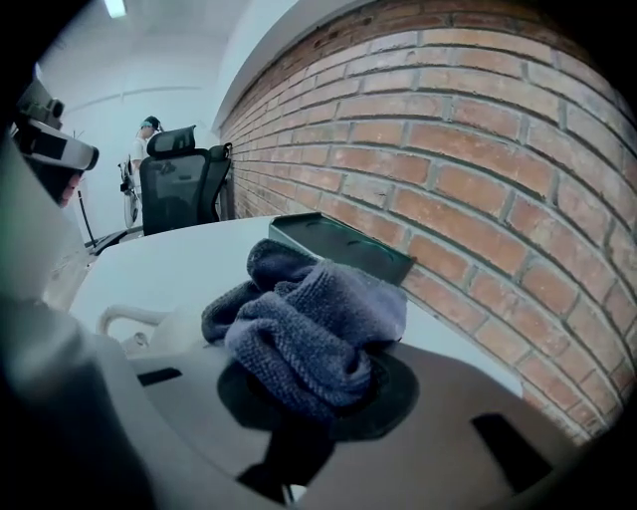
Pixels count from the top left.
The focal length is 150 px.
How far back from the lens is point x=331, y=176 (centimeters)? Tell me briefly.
About 34.3 centimeters.
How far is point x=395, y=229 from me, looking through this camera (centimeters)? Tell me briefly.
Depth: 25.9 centimeters.
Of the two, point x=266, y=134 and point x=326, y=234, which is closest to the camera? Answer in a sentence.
Point x=326, y=234 is closer to the camera.
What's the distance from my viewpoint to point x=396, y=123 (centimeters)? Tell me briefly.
Around 20.0 centimeters.
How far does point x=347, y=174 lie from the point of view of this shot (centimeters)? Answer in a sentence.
That's 30.9 centimeters.
